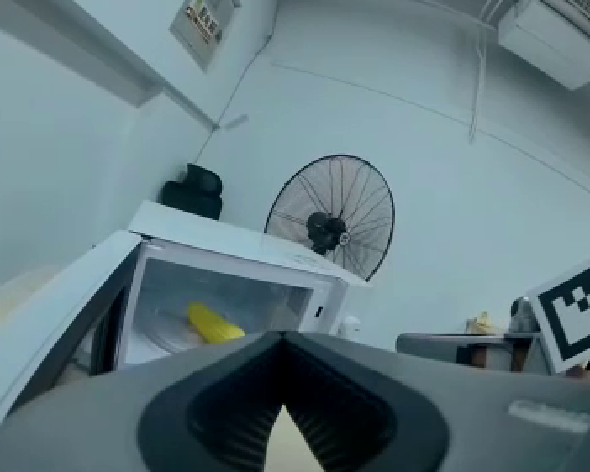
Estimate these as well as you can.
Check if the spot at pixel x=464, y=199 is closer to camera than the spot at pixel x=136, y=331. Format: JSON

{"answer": false}

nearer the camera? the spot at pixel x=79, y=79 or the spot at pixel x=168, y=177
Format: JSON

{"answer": "spot at pixel x=79, y=79"}

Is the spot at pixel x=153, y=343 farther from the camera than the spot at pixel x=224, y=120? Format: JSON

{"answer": false}

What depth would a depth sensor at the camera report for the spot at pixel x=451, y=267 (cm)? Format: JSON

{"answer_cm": 170}

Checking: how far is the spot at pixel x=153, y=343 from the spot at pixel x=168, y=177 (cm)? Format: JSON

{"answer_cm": 126}

